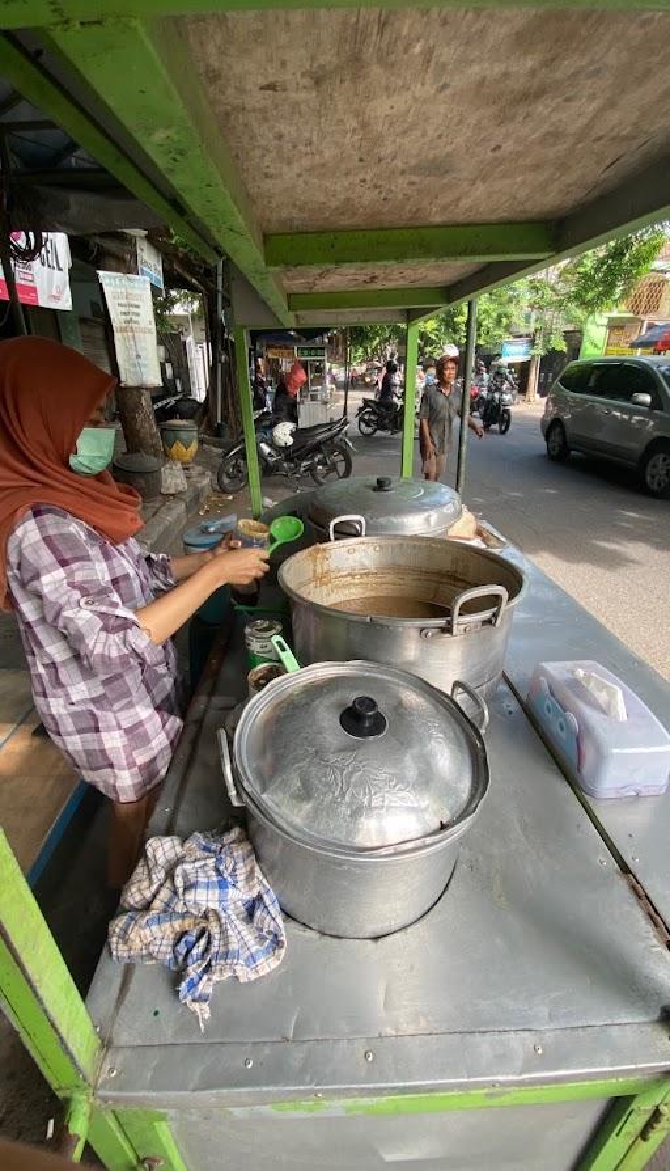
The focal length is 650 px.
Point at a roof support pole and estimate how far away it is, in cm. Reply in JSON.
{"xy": [466, 397], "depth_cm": 344.3}
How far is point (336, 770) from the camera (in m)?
0.944
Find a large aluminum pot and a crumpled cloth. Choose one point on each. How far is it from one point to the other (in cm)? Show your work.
Large aluminum pot: pixel (356, 791), depth ≈ 92.4 cm
Crumpled cloth: pixel (200, 914), depth ≈ 100.3 cm
Offset in the image plane ≈ 32.2 cm
Depth offset = 100.3 - 92.4 = 7.9 cm
Straight-line distance = √(offset in the image plane² + depth offset²) = √(32.2² + 7.9²) = 33.2 cm
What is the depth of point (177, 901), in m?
1.005
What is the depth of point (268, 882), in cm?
103.6
